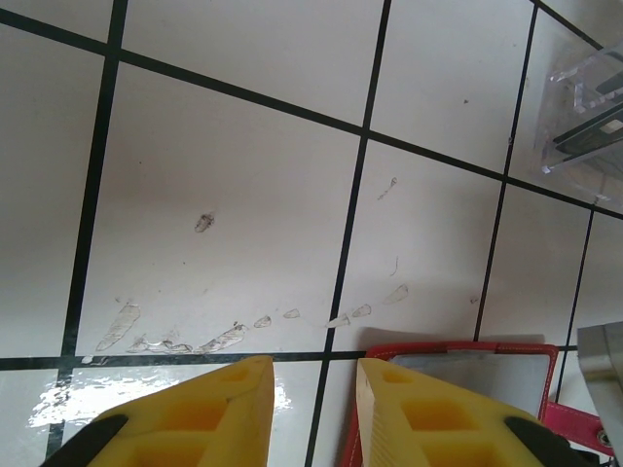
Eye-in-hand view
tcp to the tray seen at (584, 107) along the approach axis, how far 15.1 cm along the approach axis.
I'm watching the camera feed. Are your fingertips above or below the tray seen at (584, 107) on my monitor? In the image, the fingertips are below the tray seen at (584, 107).
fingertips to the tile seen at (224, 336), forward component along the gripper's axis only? Still 4.6 cm.
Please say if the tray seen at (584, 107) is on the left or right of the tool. Pretty sure it's right.
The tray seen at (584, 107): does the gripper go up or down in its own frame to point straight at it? To aim directly at the tray seen at (584, 107), the end effector must shift, in its own frame, up.
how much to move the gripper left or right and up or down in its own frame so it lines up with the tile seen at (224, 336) It's 3.4 cm to the left and 2.8 cm down.
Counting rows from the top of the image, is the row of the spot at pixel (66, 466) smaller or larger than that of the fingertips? The row number is larger for the spot at pixel (66, 466).
